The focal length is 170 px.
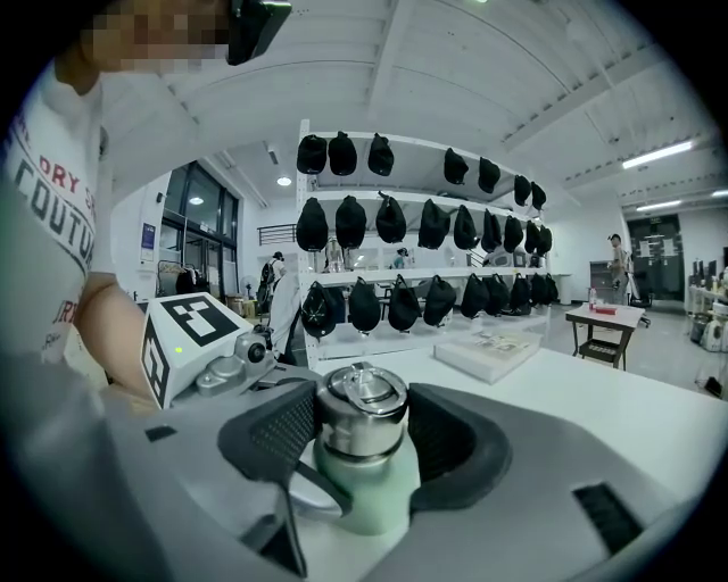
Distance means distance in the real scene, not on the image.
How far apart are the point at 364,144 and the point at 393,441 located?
1.25m

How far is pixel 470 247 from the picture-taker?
895 millimetres

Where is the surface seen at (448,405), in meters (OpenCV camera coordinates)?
(0.042, 0.053, 0.072)

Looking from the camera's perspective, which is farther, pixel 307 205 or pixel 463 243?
pixel 463 243

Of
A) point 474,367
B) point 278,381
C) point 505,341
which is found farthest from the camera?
point 505,341

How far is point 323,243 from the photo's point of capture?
781 mm

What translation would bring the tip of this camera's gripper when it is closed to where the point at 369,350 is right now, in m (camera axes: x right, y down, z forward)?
(0.031, 0.215, 0.750)

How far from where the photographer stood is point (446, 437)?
2.52 inches

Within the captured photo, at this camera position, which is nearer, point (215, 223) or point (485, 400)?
point (485, 400)

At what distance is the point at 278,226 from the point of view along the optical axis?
17.888 ft

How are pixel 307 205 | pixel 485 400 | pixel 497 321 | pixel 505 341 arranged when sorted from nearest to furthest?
pixel 485 400, pixel 505 341, pixel 307 205, pixel 497 321

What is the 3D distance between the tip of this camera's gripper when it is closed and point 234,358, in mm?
94

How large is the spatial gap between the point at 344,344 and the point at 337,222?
1.970 feet

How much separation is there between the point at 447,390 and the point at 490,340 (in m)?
0.40

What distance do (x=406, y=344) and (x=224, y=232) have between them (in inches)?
237.96

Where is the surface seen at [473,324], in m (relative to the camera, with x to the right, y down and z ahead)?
(0.751, 0.180, 1.061)

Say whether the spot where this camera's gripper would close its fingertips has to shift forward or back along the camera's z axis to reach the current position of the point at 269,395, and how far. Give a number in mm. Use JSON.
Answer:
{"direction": "back", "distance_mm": 25}

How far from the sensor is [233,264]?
4.80 meters

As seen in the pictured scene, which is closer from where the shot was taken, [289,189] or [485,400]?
[485,400]

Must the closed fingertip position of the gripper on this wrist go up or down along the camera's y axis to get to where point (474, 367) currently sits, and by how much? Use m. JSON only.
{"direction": "down", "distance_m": 0.086}

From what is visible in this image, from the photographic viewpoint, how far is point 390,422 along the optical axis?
0.09 m

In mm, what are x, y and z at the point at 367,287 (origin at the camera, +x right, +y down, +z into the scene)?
(16, -51, 772)

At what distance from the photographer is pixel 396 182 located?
1.33m

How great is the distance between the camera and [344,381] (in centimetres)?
9.9

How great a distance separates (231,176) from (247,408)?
625.9 centimetres

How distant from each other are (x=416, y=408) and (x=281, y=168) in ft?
19.56

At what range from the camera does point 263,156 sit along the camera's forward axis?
10.961 ft
